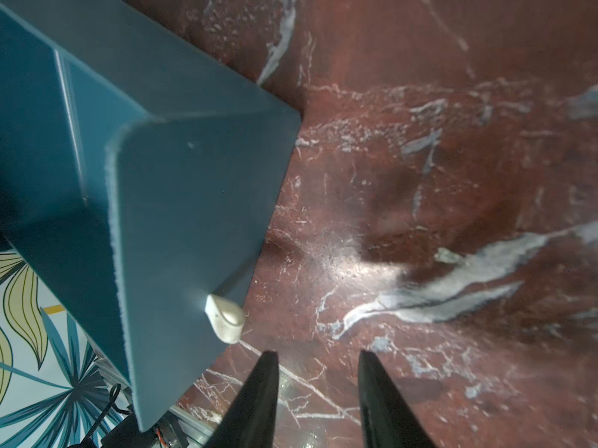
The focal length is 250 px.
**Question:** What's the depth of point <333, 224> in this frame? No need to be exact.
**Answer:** About 11cm.

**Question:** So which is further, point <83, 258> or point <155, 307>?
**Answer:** Point <83, 258>.

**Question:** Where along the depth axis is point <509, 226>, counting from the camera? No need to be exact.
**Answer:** About 7cm.

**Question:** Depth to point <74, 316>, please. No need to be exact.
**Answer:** About 19cm.

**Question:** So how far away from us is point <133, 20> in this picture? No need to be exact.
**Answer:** About 12cm.

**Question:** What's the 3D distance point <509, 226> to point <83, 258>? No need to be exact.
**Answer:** About 28cm.

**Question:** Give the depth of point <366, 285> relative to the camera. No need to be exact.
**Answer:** About 11cm.

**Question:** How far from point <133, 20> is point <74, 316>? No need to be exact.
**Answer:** About 18cm.

